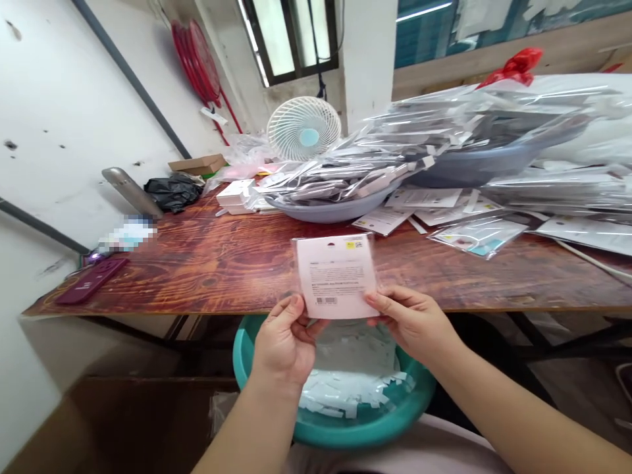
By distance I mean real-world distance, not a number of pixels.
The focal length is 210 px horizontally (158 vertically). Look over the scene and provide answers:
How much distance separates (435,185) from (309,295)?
535 mm

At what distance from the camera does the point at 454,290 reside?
1.099 ft

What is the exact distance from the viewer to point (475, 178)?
0.499 m

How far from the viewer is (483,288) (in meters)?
0.335

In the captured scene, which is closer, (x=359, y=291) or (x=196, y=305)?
(x=359, y=291)

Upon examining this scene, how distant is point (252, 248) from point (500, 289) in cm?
45.5

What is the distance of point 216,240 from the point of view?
547 millimetres

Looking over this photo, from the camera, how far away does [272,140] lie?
57.8 centimetres

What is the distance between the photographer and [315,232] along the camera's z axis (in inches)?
20.15

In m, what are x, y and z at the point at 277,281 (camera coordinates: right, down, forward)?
(-0.075, 0.114, 0.392)

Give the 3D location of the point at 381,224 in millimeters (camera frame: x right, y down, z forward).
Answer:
(141, -38, 473)

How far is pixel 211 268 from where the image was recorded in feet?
1.485

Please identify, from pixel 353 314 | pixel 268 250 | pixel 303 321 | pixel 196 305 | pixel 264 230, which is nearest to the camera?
pixel 353 314

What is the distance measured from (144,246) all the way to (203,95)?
4.283 ft

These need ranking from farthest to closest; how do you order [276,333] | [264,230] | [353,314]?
1. [264,230]
2. [353,314]
3. [276,333]

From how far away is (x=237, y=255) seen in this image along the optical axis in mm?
479

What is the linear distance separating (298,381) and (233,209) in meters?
0.596

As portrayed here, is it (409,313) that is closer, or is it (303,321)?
(409,313)

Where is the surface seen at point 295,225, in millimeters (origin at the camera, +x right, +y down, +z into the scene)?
(-58, -43, 553)

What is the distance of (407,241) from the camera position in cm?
43.8

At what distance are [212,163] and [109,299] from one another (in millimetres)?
770

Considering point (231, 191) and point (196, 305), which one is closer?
point (196, 305)

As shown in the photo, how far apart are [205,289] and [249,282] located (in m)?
0.097
